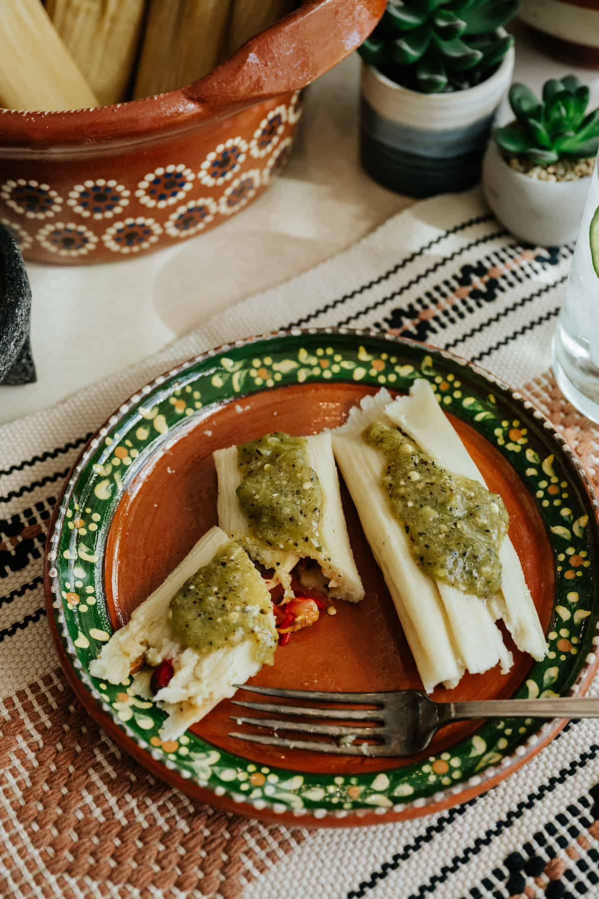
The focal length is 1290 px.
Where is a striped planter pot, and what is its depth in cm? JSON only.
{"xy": [427, 132], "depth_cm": 72.8}
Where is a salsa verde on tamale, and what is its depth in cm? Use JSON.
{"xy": [224, 606], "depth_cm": 55.6}
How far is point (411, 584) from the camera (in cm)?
57.4
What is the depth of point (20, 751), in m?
0.561
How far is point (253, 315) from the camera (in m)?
0.709
